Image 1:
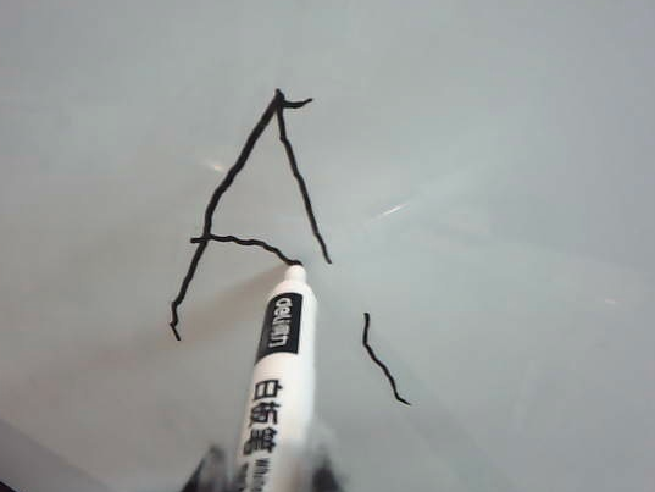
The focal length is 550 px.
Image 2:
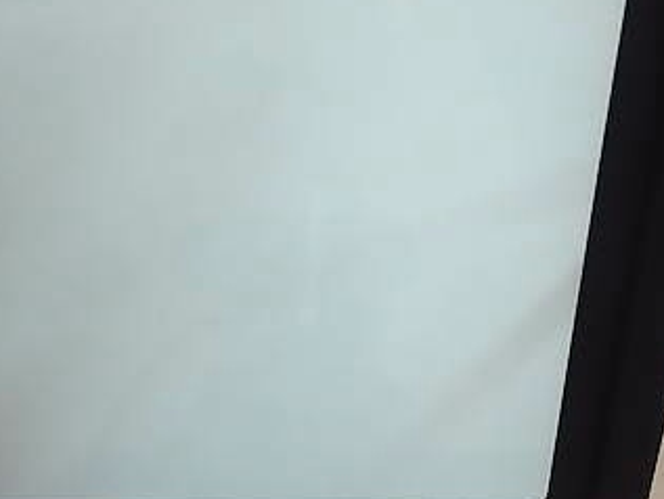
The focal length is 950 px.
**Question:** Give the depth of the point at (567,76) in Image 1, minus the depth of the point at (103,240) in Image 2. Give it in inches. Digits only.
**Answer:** -7.6

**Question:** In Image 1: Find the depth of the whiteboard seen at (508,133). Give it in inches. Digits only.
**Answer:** 5.5

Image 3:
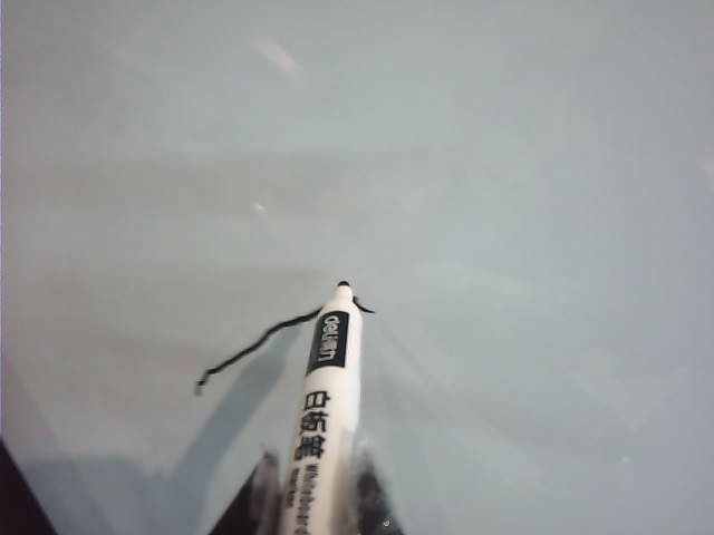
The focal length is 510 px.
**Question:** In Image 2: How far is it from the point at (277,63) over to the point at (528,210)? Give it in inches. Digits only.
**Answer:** 3.8

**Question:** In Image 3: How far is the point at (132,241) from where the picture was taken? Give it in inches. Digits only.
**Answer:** 11.3

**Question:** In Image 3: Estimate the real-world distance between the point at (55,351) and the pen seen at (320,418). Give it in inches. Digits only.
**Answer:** 11.4

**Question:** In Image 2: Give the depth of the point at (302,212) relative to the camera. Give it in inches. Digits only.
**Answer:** 12.4

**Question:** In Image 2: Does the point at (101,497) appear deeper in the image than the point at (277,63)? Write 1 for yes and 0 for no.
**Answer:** 1

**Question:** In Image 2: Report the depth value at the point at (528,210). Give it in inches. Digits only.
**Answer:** 12.3

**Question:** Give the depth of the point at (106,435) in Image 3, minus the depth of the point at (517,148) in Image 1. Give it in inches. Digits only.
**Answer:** 7.0

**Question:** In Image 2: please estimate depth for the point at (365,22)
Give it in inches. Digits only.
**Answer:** 11.1

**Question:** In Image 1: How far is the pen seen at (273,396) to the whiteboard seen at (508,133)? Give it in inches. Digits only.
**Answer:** 3.4

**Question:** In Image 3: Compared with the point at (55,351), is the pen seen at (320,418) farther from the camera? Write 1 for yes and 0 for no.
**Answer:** 0

